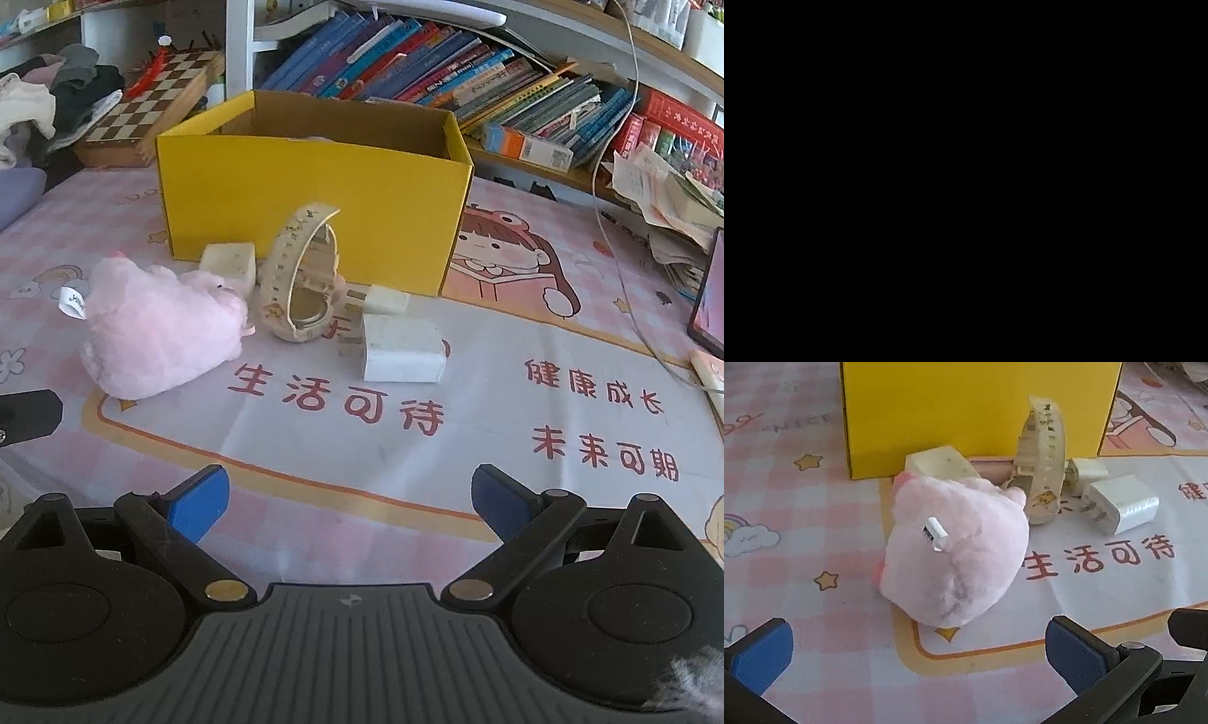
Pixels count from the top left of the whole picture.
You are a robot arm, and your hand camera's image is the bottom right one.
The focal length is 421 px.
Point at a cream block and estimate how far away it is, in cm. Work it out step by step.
Location: (942, 465)
Edge pixels: (905, 461), (970, 463)
Apparent span = √((970 − 905)² + (463 − 461)²) = 65 px
Physical span ≈ 5.0 cm
Depth = focal length × physical span / apparent span = 421 × 5.0 / 65 = 32.4 cm
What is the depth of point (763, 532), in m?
0.295
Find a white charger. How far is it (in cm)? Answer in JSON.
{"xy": [1122, 504], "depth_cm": 28.7}
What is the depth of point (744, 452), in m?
0.378
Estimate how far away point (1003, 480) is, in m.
0.337
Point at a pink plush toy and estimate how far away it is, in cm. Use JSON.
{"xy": [952, 548], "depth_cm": 19.4}
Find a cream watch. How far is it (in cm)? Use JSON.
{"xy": [1043, 460], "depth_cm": 26.3}
